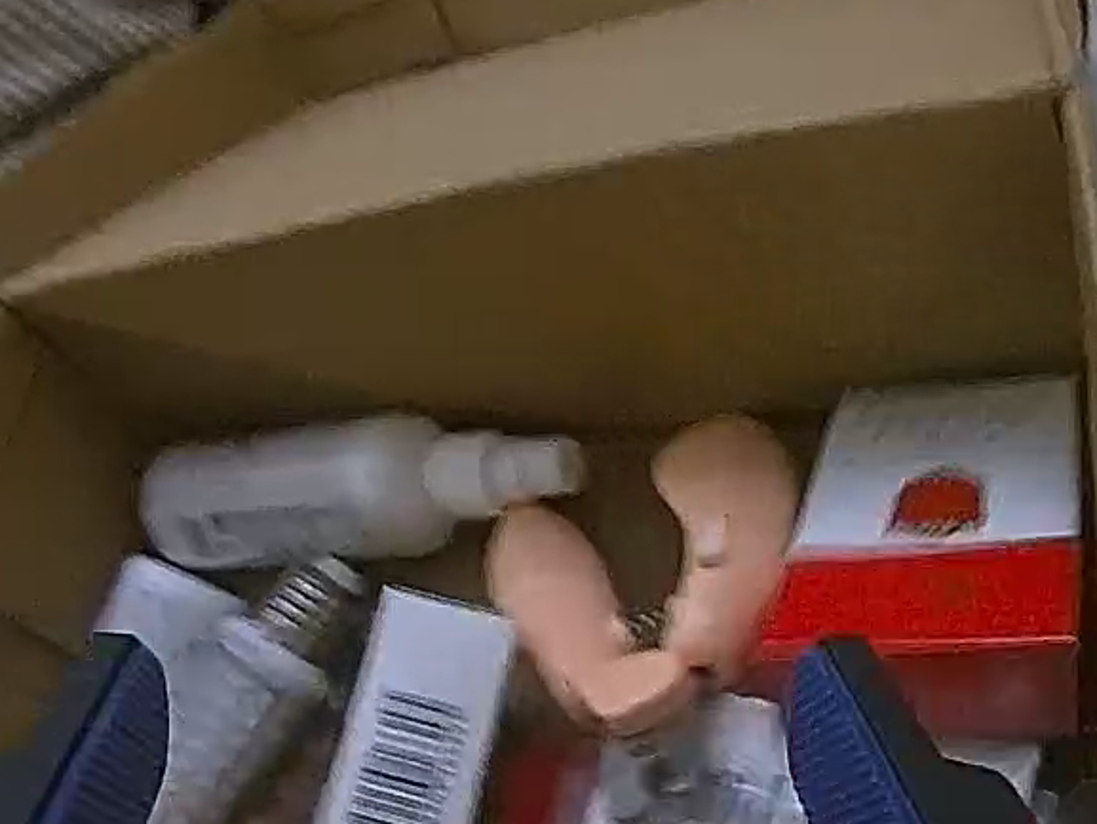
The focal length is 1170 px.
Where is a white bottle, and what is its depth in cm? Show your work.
Location: (379, 490)
Endpoints: (358, 420), (366, 555)
Size in the image = √((366 − 358)² + (555 − 420)²) = 135 px
Actual size ≈ 3.6 cm
Depth = focal length × actual size ÷ size in the image = 1170 × 3.6 ÷ 135 = 31.2 cm
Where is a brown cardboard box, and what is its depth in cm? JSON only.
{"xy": [748, 128], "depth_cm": 21.3}
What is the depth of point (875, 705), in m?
0.099
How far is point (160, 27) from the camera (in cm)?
45.5
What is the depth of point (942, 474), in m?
0.225
